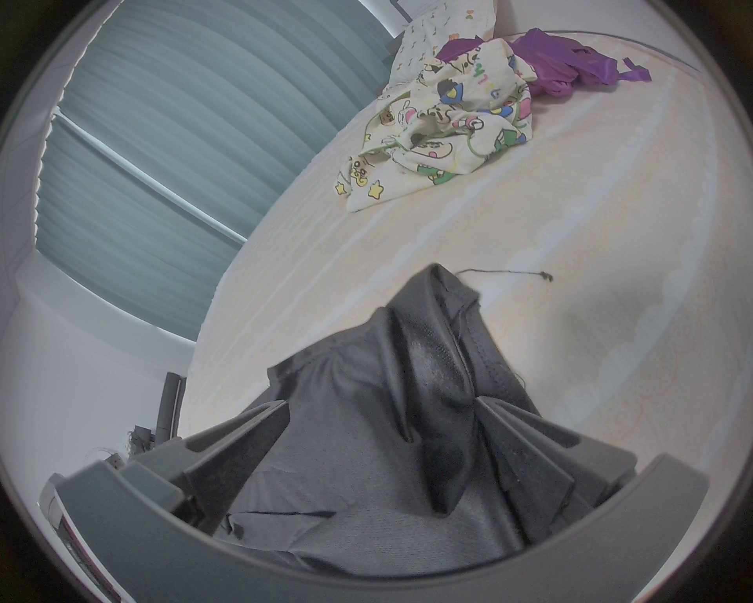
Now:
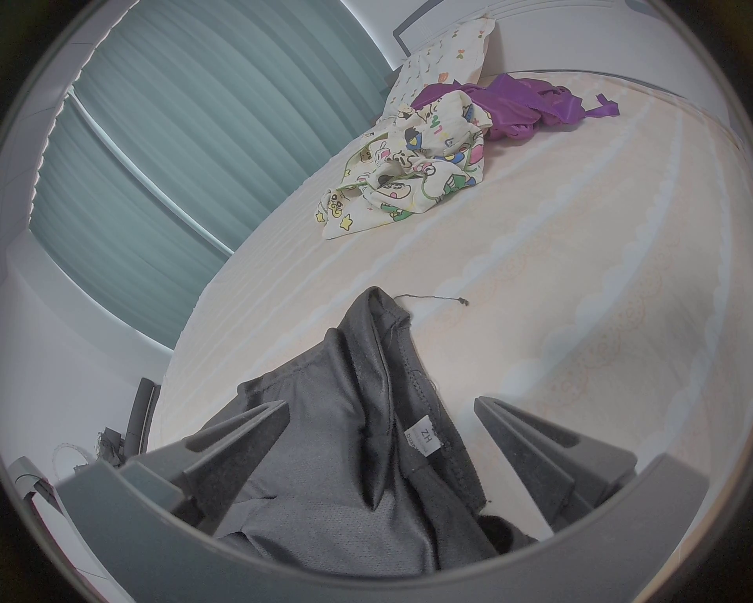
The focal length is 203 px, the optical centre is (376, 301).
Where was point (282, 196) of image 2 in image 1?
[291, 177]
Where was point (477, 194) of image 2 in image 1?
[532, 152]
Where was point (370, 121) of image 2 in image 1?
[375, 91]
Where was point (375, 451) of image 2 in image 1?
[458, 466]
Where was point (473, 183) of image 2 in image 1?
[524, 140]
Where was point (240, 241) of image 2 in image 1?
[253, 227]
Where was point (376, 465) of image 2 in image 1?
[460, 481]
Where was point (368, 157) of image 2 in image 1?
[390, 119]
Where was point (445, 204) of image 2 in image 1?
[495, 163]
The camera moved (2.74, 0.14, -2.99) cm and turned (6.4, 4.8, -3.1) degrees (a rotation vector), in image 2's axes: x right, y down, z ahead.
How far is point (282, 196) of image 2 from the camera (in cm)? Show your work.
Match in image 1: (291, 177)
Lens distortion: too large to triangulate
Depth ≈ 129.9 cm
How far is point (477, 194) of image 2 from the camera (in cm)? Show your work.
Match in image 1: (532, 152)
Lens distortion: too large to triangulate
Depth ≈ 17.9 cm
